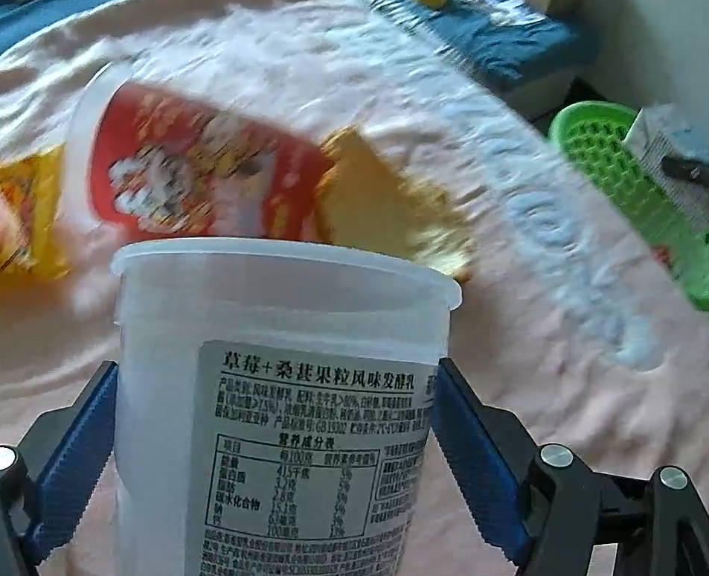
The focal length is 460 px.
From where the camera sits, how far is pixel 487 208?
281 mm

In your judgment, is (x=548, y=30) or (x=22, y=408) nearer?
(x=22, y=408)

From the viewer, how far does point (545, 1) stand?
1.190m

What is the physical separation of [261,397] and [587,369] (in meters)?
0.211

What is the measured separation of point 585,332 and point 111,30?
45.8 centimetres

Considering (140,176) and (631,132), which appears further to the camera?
(631,132)

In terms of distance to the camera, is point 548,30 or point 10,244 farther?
point 548,30

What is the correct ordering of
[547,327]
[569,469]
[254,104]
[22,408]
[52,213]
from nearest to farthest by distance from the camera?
[569,469] < [22,408] < [52,213] < [547,327] < [254,104]

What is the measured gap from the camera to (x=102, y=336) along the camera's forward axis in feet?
0.649

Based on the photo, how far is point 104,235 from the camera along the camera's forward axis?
0.228 meters

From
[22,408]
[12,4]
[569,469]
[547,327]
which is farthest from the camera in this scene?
[12,4]

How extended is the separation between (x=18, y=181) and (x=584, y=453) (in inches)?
13.46

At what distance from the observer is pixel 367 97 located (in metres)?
0.327

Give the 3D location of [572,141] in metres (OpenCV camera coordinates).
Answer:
(0.252, -0.156, 0.458)

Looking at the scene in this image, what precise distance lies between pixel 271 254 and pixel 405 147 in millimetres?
238

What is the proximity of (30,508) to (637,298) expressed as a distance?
32.1 centimetres

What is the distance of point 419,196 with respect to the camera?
0.249 m

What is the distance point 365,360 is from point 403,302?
1.5 centimetres

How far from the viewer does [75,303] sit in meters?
0.203

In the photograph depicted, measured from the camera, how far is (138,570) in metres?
0.084

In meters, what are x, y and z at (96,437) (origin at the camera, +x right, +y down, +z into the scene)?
(-0.056, 0.035, 0.088)

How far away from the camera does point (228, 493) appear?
0.080 m

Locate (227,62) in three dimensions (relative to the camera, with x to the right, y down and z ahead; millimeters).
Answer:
(-99, -183, 330)
